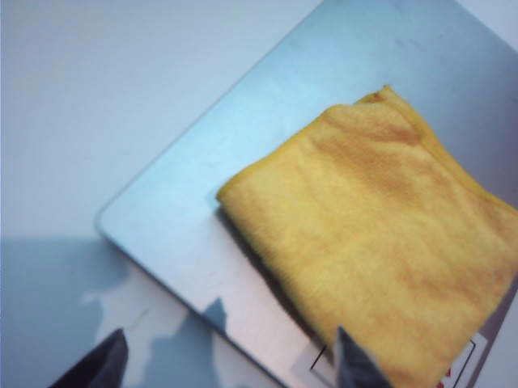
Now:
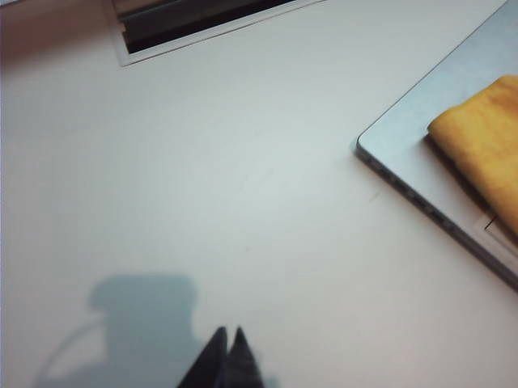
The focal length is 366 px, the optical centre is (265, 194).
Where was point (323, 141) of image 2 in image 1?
[43, 217]
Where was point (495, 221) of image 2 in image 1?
[324, 355]
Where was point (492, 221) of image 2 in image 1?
[320, 356]
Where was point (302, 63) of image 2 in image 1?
[13, 64]
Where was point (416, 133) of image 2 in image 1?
[205, 202]
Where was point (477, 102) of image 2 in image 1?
[293, 150]
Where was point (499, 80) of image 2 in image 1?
[327, 113]
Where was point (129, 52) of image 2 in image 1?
out of view
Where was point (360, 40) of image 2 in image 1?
[125, 29]
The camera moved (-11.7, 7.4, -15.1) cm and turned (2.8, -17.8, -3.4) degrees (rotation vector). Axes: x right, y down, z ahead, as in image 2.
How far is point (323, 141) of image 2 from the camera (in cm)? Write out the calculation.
Match in image 1: (43, 217)
Lens distortion: small
With the camera's turn undone = (43, 217) rotated by (-2.8, 17.8, 3.4) degrees = (176, 223)
Parallax in x = 176 - 323 = -147 px
Pixels from centre = 176 - 265 = -89 px
Depth = (focal length * move right - pixels from centre * move ahead) / parallax = (366 * (-11.7) - (-89) * (-15.1)) / (-147) = (-4282.2 - 1343.9) / (-147) = -5626.1 / (-147) = 38.3 cm
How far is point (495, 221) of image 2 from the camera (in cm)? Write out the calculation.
Match in image 1: (324, 355)
Lens distortion: small
With the camera's turn undone = (324, 355) rotated by (-2.8, 17.8, 3.4) degrees = (442, 403)
Parallax in y = 403 - 221 = 182 px
Pixels from centre = 403 - 194 = 209 px
Depth = (focal length * move down - pixels from centre * move ahead) / parallax = (366 * 7.4 - 209 * (-15.1)) / 182 = (2708.4 - (-3155.9)) / 182 = 5864.3 / 182 = 32.2 cm
